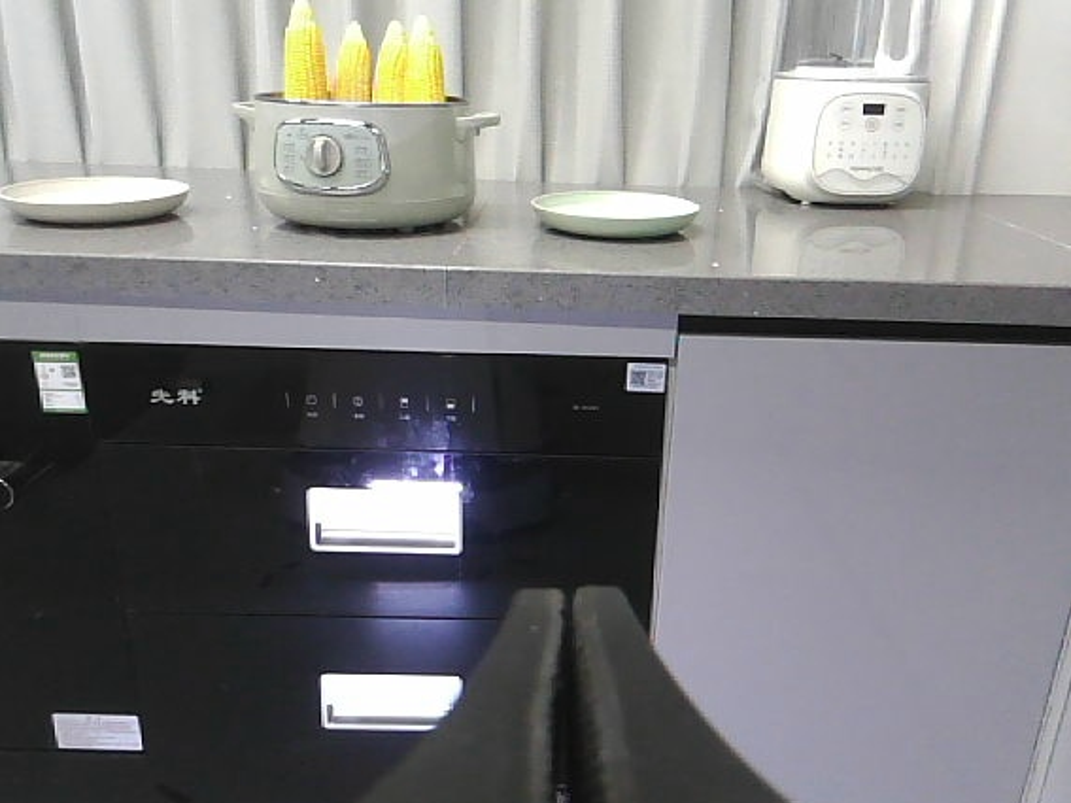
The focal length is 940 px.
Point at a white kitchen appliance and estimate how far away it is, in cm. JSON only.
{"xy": [850, 85], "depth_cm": 124.7}
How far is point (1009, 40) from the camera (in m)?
1.409
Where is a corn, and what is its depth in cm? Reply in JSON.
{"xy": [305, 74], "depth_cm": 106.5}
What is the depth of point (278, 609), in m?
1.064
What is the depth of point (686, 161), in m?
1.481
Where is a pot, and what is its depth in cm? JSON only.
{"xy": [348, 165], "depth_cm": 96.9}
